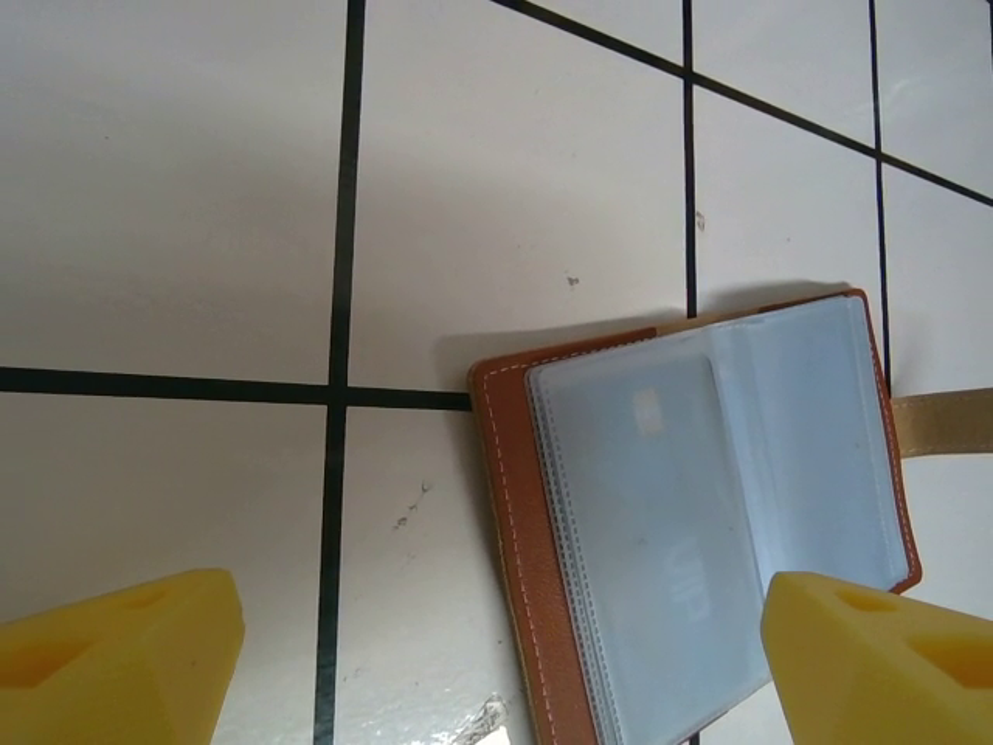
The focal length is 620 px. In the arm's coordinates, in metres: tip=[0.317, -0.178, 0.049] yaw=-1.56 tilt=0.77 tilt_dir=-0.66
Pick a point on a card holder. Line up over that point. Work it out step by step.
Card holder: at (505, 528)
Going straight down, the gripper lands at: (404, 559)
Gap right in the picture ≈ 0.019 m
Gap up in the picture ≈ 0.006 m
Picture right, in the arm's axes = (cos(yaw), sin(yaw)) = (cos(-1.56), sin(-1.56)) = (0.011, -1.000)
Picture up, in the arm's axes = (-sin(yaw), cos(yaw)) = (1.000, 0.011)
Move = gap right * picture right + gap up * picture up = 0.019 * (0.011, -1.000) + 0.006 * (1.000, 0.011) = (0.006, -0.019) m
New position = tip + move = (0.317, -0.178) + (0.006, -0.019) = (0.323, -0.197) m
Length of the move = sqrt(0.006^2 + (-0.019)^2) = 0.01992 m
Lined up already (within 0.02 m)? 0.01992 < 0.02, so yes
